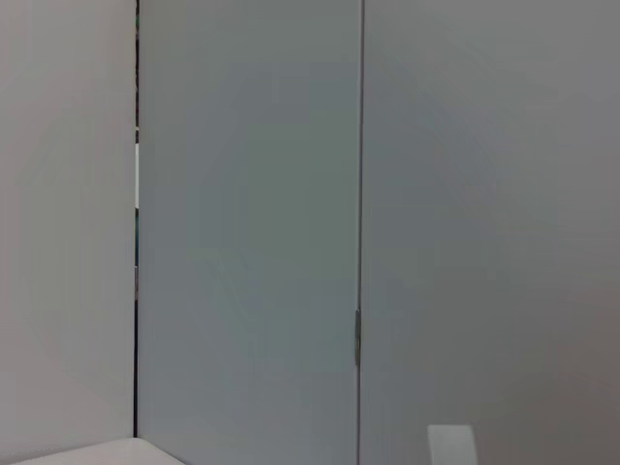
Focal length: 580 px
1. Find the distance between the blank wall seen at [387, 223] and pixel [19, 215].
Close to 46.5 cm.
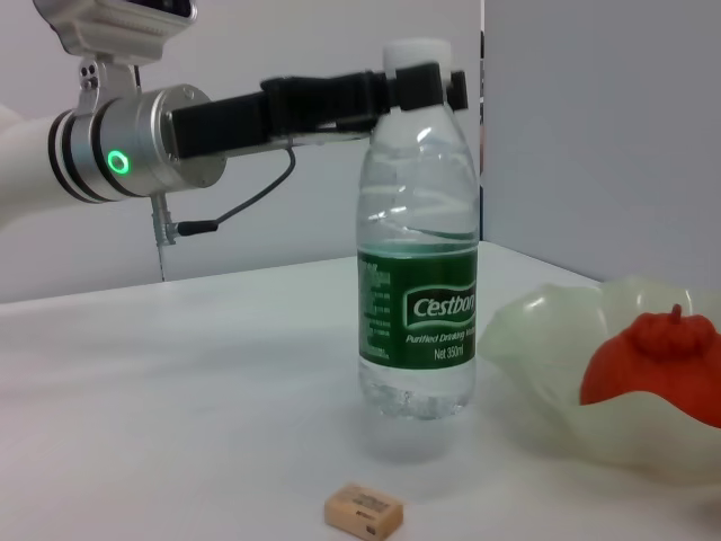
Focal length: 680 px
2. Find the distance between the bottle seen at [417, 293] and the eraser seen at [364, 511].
Close to 10.4 cm.
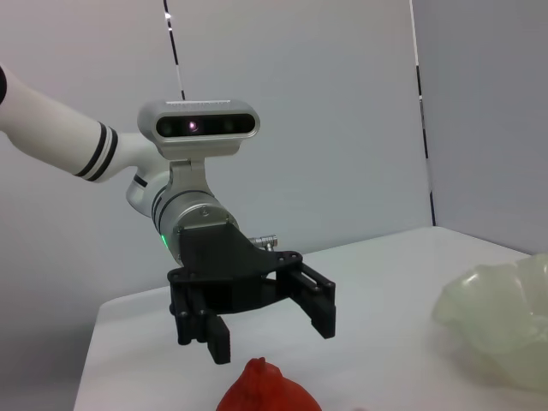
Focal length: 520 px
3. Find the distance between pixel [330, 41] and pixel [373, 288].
Close to 41.8 cm.
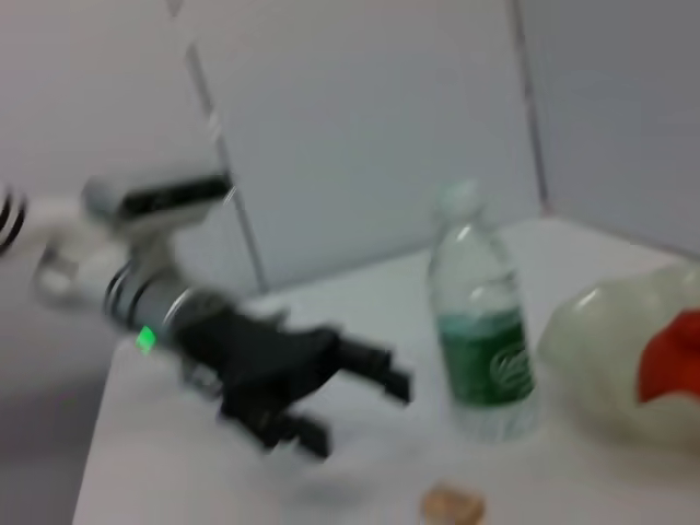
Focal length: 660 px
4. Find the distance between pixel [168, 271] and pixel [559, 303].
Close to 37.6 cm.
